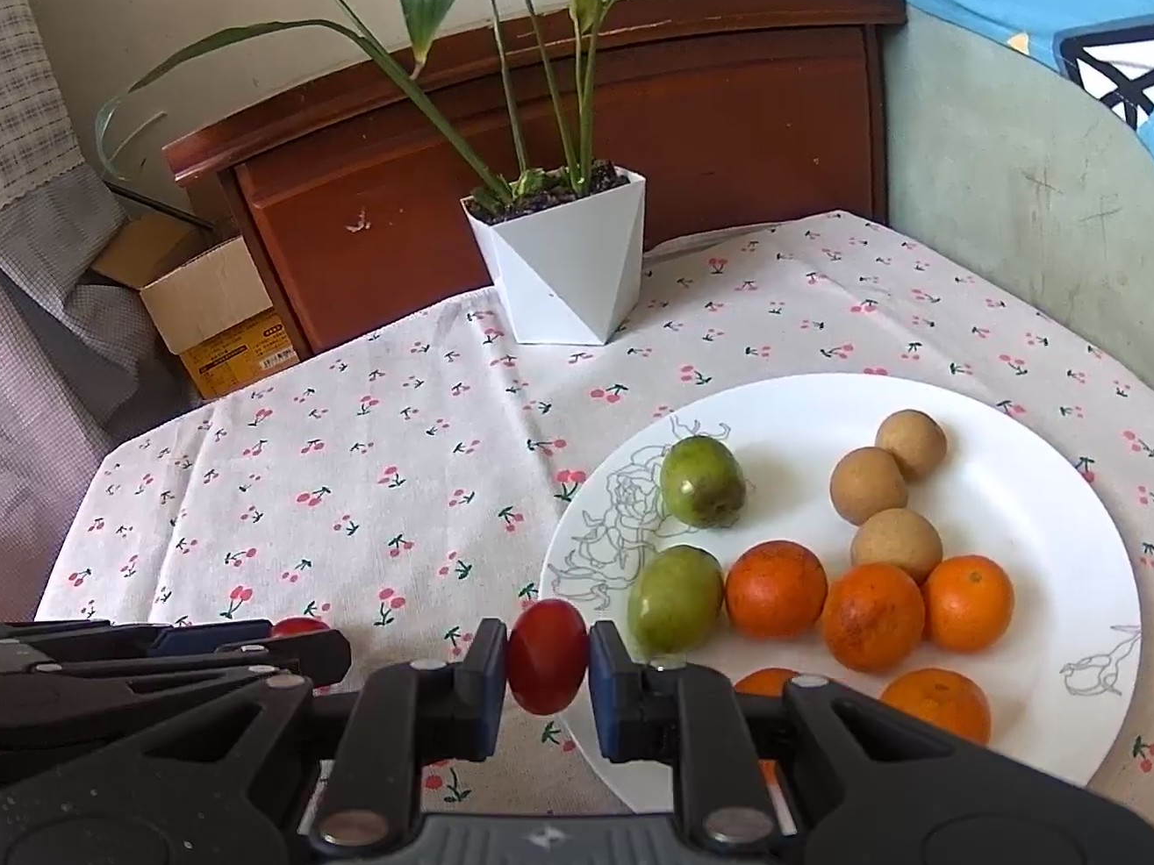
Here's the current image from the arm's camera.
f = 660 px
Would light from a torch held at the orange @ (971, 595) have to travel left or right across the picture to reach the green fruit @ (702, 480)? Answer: Left.
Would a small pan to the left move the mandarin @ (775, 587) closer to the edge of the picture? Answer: Yes.
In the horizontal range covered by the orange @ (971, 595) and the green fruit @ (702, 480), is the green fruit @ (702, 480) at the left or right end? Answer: Left.
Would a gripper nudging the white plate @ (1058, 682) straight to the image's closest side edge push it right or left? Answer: Right.
